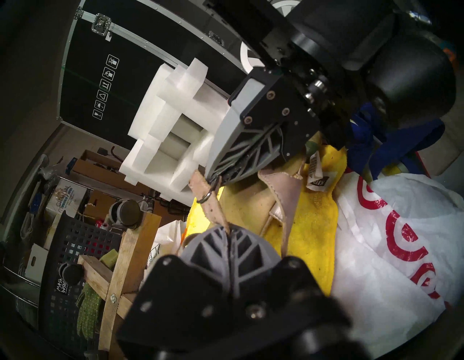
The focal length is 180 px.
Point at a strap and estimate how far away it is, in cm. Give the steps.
Pixel: (213, 204)
Edges: (201, 207), (217, 198)
Size in pixels = √((217 − 201)² + (207 − 198)²) = 18 px
Physical size ≈ 1.4 cm
Depth = focal length × physical size ÷ size in pixels = 180 × 1.4 ÷ 18 = 14.0 cm
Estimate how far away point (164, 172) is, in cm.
114.5
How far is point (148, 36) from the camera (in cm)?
77.5
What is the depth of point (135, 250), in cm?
28.6
